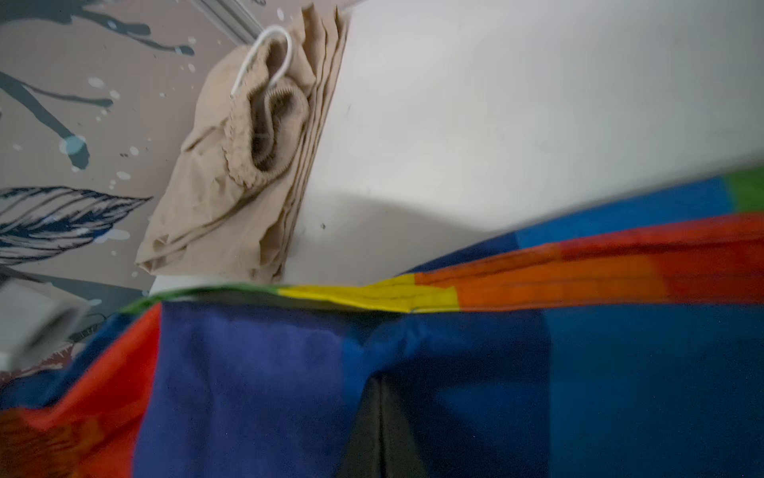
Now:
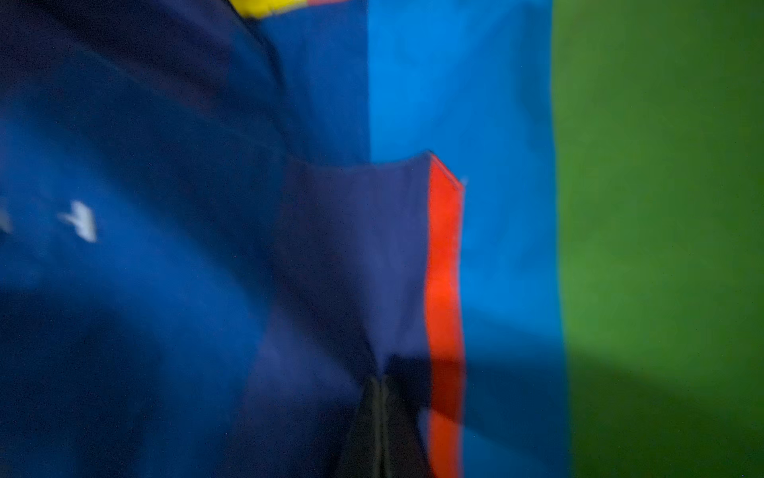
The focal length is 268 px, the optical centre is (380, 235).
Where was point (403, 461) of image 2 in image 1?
on the gripper
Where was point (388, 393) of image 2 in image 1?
on the gripper
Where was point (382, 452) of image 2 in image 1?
on the gripper
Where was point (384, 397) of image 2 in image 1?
on the gripper
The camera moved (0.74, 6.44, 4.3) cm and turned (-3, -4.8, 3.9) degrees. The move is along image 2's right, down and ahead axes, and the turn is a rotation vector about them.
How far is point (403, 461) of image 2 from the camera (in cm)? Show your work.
Match in image 1: it moves with the camera, so can't triangulate
Depth ~ 6.0 cm
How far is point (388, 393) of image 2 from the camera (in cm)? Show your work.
Match in image 1: it moves with the camera, so can't triangulate
Depth ~ 8.2 cm
